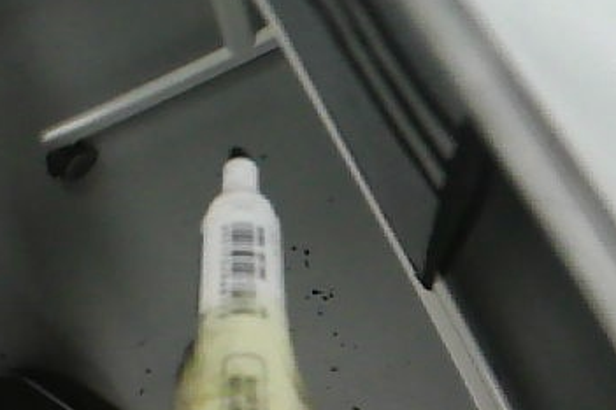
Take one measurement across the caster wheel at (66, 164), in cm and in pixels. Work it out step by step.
Real size ≈ 6.8 cm
Edge pixels: (48, 170), (96, 155)
Size in the image = √((96 - 48)² + (170 - 155)²) = 50 px
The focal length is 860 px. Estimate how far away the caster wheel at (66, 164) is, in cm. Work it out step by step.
Distance = focal length × real size / size in the image = 860 × 6.8 / 50 = 117.0 cm
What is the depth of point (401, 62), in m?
0.42
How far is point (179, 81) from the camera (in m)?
1.11
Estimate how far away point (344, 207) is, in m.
1.09
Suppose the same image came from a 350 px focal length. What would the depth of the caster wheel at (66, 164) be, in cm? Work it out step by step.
Distance = focal length × real size / size in the image = 350 × 6.8 / 50 = 47.6 cm
